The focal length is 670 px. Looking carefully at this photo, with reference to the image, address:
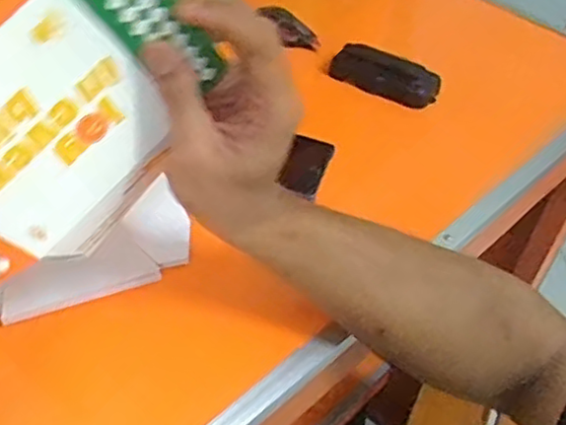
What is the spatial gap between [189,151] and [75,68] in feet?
0.230

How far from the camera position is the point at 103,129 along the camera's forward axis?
1.064 feet

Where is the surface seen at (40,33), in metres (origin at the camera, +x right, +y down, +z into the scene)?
(-0.102, -0.076, 0.275)

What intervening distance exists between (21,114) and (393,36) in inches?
31.31

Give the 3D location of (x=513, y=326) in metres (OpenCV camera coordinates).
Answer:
(0.145, 0.072, 0.434)

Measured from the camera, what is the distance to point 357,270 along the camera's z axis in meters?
0.410

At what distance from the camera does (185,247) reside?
484mm

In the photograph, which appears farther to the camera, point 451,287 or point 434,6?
point 434,6

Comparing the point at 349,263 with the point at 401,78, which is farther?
the point at 401,78

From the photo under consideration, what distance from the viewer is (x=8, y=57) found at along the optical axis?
0.274 m

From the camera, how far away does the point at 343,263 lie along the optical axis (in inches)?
15.99

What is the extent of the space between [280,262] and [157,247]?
12.1cm

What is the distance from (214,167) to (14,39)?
114 mm

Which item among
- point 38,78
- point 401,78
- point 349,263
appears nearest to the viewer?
point 38,78

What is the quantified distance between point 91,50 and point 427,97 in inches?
16.80

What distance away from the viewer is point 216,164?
338 mm

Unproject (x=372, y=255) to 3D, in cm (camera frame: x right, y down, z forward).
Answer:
(5.5, 2.6, 41.7)

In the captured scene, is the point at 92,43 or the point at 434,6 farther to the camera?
the point at 434,6

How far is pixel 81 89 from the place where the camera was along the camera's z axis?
11.91 inches

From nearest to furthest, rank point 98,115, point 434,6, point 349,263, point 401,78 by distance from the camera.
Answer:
point 98,115, point 349,263, point 401,78, point 434,6

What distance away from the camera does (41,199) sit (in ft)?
1.132

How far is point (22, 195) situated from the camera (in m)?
0.341

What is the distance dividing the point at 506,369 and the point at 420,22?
27.64 inches
